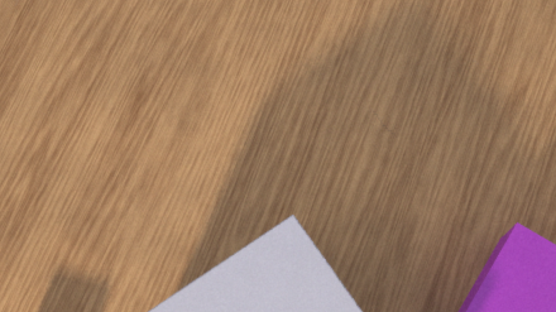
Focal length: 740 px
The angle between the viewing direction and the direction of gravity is 20 degrees.
